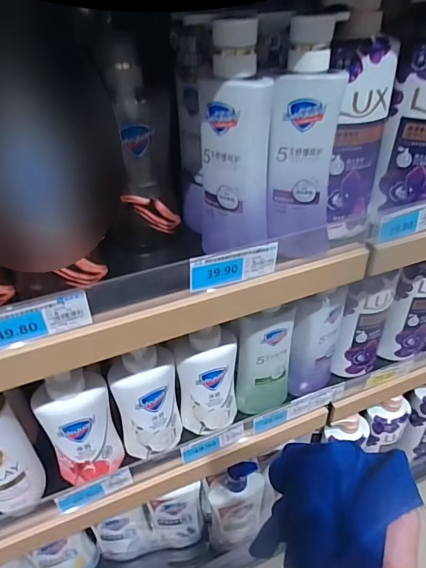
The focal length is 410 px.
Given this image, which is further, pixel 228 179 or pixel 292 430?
pixel 292 430

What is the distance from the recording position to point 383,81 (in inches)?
15.99

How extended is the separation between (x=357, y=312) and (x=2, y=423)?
0.50m

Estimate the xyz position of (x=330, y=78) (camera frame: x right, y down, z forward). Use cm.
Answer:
(10.6, -18.5, 37.2)

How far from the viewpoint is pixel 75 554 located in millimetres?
751

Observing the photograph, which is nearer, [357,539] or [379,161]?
[357,539]

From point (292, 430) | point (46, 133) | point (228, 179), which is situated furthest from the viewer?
point (292, 430)

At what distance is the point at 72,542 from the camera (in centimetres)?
72.8

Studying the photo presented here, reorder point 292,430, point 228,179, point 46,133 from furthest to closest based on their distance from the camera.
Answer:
point 292,430 → point 228,179 → point 46,133

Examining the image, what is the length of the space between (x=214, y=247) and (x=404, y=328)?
16.56 inches

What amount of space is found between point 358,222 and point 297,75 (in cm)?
19.8

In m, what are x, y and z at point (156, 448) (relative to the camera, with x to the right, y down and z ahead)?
(-0.081, 0.236, 0.591)

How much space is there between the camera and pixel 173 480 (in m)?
0.62

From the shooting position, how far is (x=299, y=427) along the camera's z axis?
0.67m

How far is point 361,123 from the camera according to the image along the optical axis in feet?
1.39

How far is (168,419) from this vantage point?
58.2 cm

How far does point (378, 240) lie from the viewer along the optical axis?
1.609 feet

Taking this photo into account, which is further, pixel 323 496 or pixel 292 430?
pixel 292 430

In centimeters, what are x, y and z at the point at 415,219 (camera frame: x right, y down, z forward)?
(24.5, -7.8, 50.0)

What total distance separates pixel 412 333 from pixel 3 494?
0.66 meters

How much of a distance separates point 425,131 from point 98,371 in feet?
1.54

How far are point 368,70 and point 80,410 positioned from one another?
482 mm

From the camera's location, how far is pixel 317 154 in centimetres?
39.7
